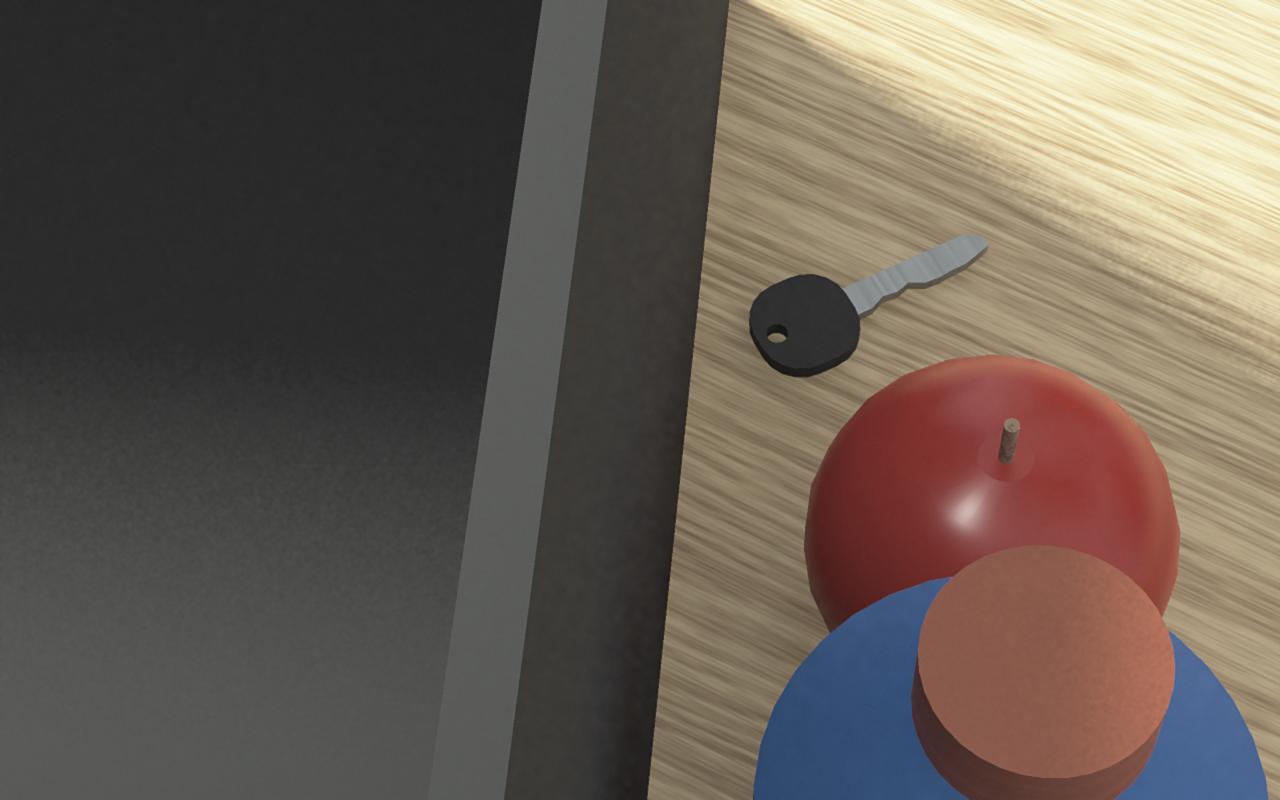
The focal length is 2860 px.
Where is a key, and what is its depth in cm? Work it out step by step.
Pixel: (838, 311)
Opposite edges: (756, 346), (987, 247)
Size in the image = √((987 − 756)² + (346 − 247)²) = 251 px
Real size ≈ 4.8 cm
Distance = focal length × real size ÷ size in the image = 2860 × 4.8 ÷ 251 = 54.7 cm
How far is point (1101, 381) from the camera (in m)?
0.522
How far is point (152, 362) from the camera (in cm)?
52.5
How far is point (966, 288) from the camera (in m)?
0.533
